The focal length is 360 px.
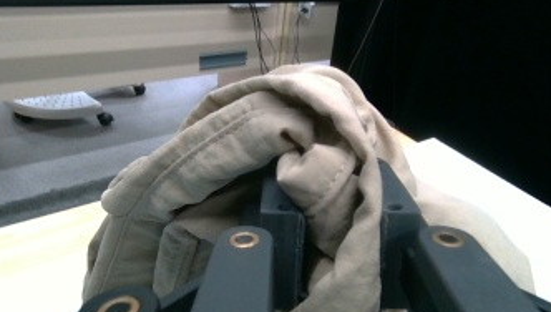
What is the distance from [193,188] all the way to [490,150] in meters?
1.391

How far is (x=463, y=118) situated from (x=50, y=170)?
61.42 inches

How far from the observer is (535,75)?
107.0 cm

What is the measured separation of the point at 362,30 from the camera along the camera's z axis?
135.4cm

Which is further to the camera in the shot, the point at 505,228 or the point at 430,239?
the point at 505,228

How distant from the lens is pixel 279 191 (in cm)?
8.8

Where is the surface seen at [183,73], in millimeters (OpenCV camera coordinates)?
(-363, -324, 1441)

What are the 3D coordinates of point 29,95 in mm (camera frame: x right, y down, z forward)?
(-801, -197, 1192)

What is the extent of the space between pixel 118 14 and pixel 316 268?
1.324 meters

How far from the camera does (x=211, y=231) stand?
97mm

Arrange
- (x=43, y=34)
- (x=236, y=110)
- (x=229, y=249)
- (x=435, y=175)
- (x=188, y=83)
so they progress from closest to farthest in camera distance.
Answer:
(x=229, y=249), (x=236, y=110), (x=435, y=175), (x=43, y=34), (x=188, y=83)

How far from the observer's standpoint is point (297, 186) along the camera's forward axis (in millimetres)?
82

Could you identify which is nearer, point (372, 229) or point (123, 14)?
point (372, 229)

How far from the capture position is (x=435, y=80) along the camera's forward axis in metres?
1.403

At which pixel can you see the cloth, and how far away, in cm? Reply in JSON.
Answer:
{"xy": [299, 170], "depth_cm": 8.4}

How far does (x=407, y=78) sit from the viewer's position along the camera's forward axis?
5.055 feet

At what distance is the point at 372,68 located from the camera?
1.439m

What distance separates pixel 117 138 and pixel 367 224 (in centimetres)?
168.3
